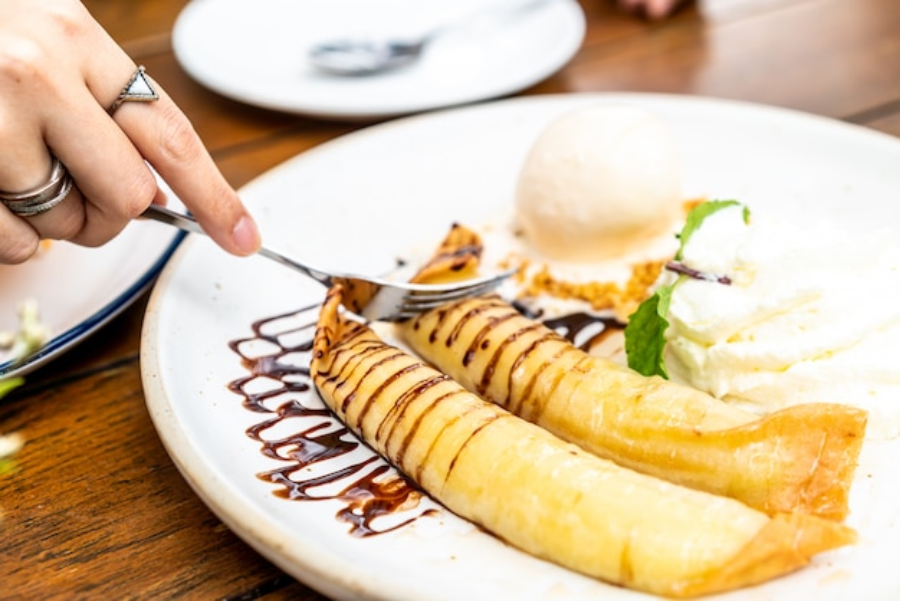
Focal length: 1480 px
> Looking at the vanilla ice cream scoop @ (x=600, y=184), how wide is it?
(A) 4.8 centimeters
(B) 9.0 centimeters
A
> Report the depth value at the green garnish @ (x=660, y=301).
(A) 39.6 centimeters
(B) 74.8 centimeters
A
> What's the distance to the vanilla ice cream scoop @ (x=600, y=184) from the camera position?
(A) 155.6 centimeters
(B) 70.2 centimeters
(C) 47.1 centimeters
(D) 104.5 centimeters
C
